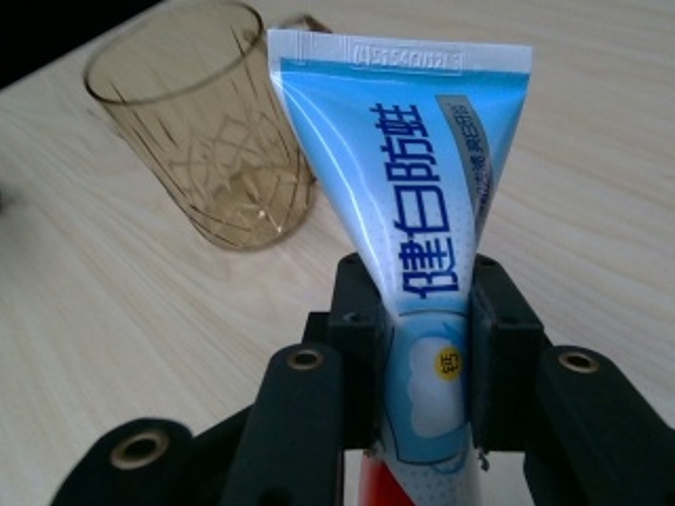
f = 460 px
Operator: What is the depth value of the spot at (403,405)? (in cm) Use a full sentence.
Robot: From the lens, the spot at (403,405) is about 8.3 cm away.
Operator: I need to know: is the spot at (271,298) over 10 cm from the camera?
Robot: yes
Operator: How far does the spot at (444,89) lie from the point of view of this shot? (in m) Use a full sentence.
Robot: The range from the camera to the spot at (444,89) is 0.094 m.
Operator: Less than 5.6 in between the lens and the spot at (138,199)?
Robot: no
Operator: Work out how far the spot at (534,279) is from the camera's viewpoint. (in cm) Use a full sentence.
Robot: The spot at (534,279) is at a depth of 20.5 cm.
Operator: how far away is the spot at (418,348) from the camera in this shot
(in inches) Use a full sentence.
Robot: The depth of the spot at (418,348) is 3.2 in.
